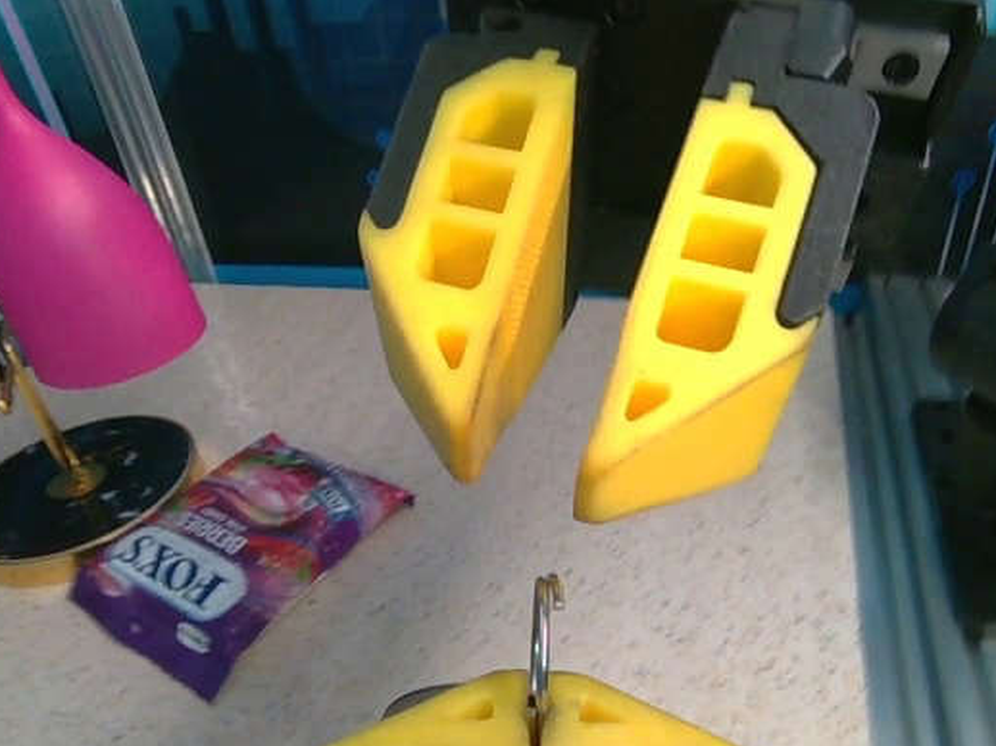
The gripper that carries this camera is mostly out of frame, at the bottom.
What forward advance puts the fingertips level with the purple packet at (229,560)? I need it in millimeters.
263 mm

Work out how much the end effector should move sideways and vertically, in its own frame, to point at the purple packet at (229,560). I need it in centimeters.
left by 16.8 cm / down by 16.9 cm

